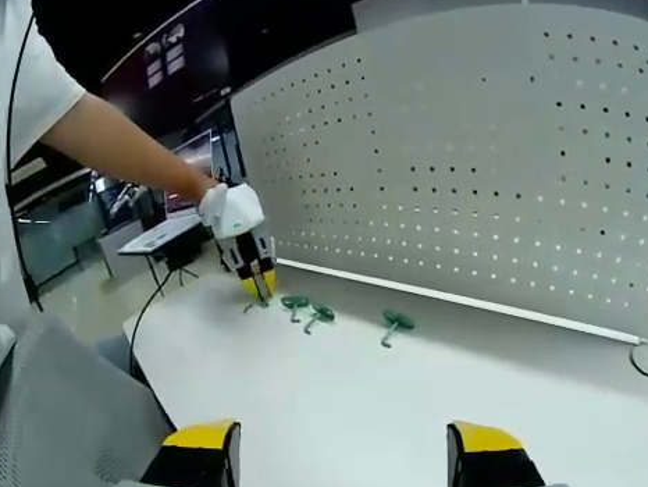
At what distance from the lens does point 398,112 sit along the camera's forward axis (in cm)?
32.9

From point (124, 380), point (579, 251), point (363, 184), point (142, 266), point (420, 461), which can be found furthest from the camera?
point (142, 266)

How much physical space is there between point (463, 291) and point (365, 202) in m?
0.185

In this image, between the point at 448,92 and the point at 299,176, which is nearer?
the point at 448,92

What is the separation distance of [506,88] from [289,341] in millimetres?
394

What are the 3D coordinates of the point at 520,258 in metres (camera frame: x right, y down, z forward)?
(0.225, 0.009, 0.285)

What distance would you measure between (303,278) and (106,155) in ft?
1.288

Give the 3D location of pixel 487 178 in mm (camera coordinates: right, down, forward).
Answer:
(178, -78, 285)

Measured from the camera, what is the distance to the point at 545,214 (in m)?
0.249

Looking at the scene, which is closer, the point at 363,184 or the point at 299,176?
the point at 363,184

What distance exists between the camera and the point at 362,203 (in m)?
0.423

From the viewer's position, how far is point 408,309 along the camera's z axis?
0.376 meters

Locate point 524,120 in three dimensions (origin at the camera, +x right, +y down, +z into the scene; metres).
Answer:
(0.199, -0.136, 0.231)

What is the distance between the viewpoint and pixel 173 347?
15.74 inches

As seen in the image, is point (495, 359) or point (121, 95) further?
point (121, 95)

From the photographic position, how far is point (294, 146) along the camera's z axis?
1.547ft

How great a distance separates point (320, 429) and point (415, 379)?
0.348 feet

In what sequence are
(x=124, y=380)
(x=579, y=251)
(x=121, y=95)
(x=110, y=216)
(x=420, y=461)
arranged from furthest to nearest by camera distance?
(x=110, y=216) > (x=121, y=95) > (x=124, y=380) > (x=579, y=251) > (x=420, y=461)

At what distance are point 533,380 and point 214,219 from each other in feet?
1.395

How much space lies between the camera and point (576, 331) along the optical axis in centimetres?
24.5

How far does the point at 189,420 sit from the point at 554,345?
0.418 m

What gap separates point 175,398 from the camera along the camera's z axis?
290mm

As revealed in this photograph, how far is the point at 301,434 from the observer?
0.223 metres
